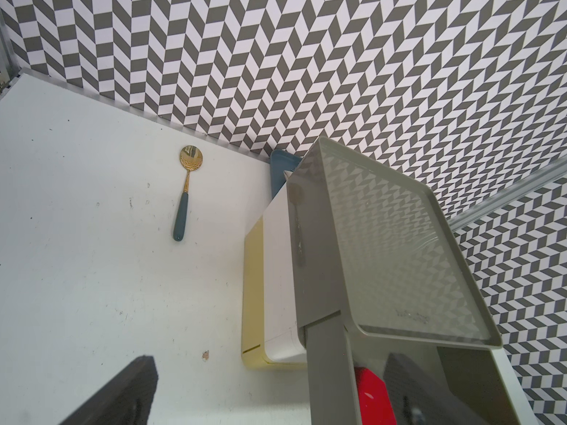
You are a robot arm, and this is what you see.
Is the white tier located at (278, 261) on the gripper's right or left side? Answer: right
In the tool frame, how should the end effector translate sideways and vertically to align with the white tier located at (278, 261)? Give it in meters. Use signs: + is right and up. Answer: [0.024, -0.091]
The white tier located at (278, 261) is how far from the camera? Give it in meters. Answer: 0.306
